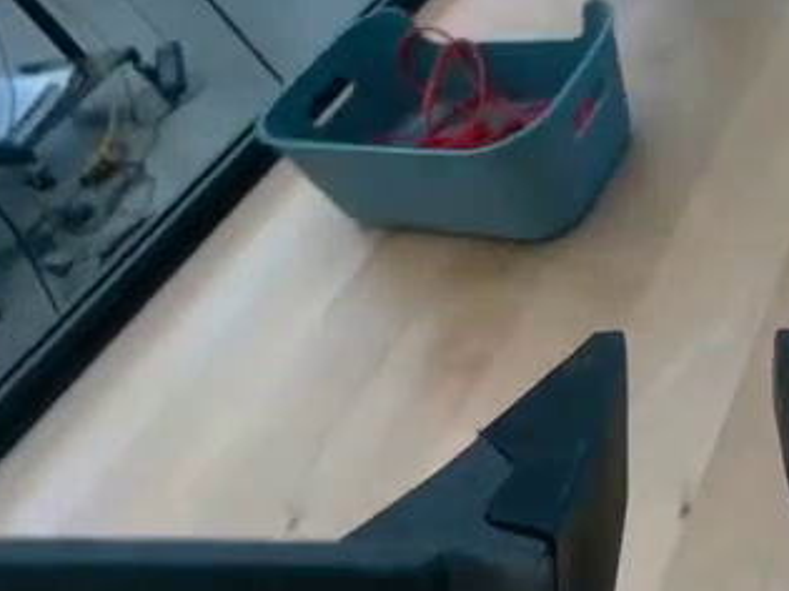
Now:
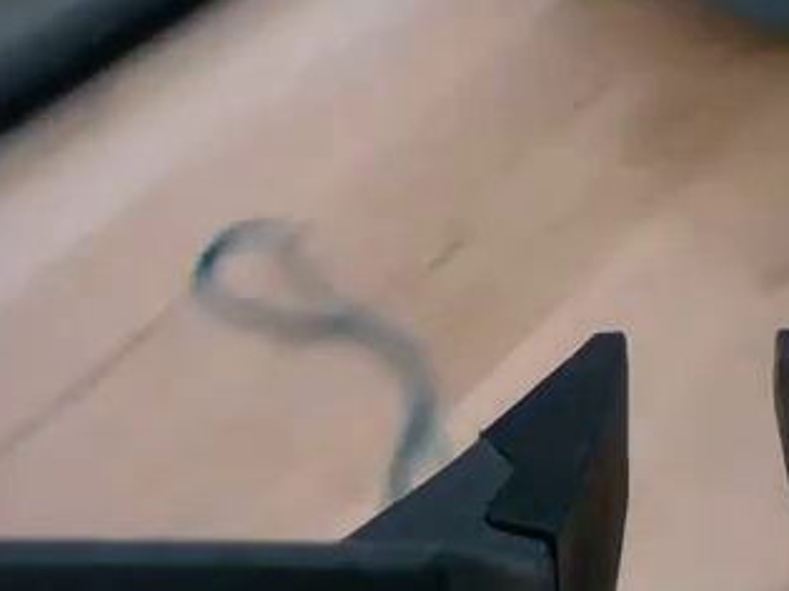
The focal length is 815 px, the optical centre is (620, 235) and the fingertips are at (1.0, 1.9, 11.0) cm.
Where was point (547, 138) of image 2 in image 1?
[365, 385]
